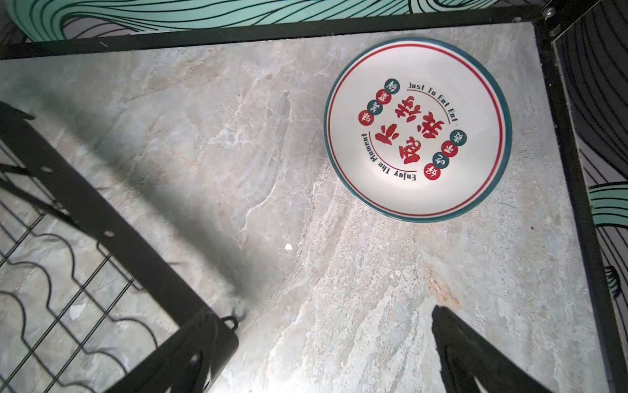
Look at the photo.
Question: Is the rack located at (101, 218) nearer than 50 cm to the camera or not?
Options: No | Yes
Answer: Yes

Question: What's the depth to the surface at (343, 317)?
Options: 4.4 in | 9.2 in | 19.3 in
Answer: 9.2 in

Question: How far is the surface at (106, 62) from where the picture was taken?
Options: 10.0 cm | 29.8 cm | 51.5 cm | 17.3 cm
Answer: 29.8 cm

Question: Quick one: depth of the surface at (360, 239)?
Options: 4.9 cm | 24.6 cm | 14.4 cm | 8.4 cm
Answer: 24.6 cm

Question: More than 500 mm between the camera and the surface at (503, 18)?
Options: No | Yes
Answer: No

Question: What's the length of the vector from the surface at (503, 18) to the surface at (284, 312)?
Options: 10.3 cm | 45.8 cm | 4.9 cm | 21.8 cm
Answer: 45.8 cm

